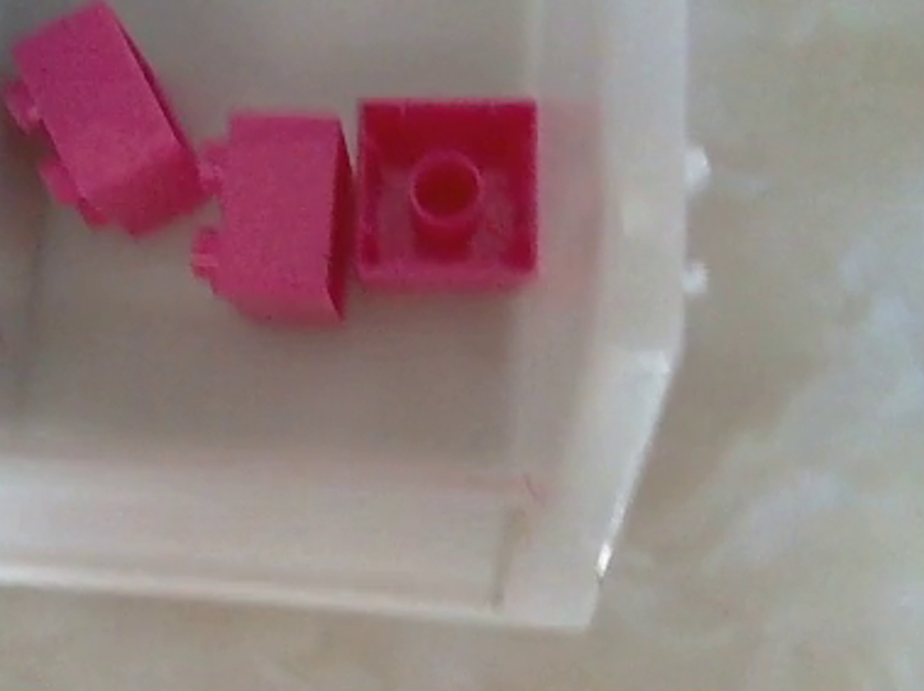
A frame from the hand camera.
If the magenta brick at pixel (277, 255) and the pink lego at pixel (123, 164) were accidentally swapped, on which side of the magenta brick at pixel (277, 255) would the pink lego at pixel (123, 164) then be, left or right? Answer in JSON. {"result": "right"}
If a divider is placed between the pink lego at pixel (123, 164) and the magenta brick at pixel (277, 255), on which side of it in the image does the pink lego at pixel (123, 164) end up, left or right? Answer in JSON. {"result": "left"}
